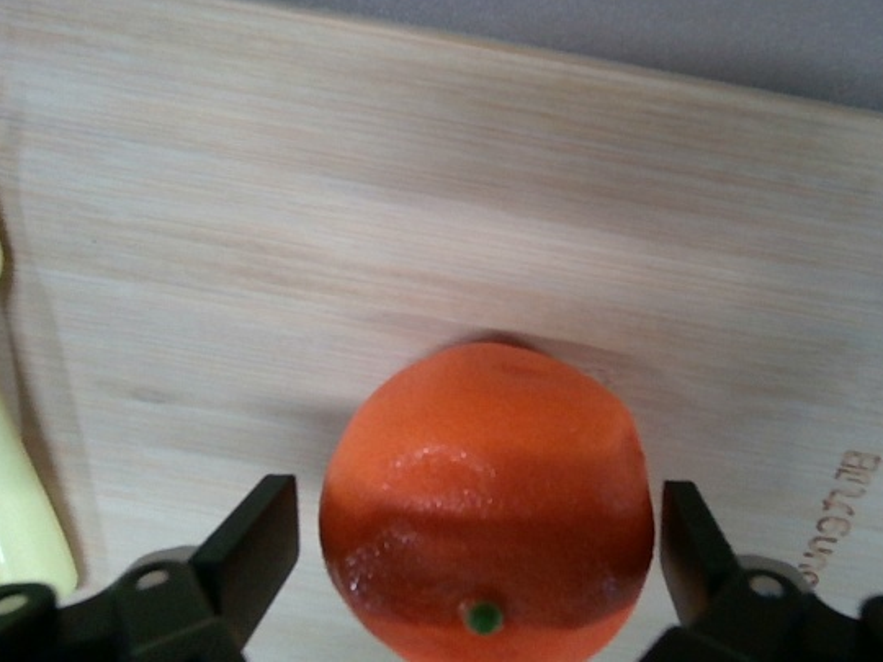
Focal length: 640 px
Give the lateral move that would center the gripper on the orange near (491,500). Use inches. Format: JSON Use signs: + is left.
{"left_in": -0.2}
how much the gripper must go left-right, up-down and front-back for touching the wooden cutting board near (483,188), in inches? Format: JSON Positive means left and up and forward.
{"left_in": -0.1, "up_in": 3.3, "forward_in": -0.3}
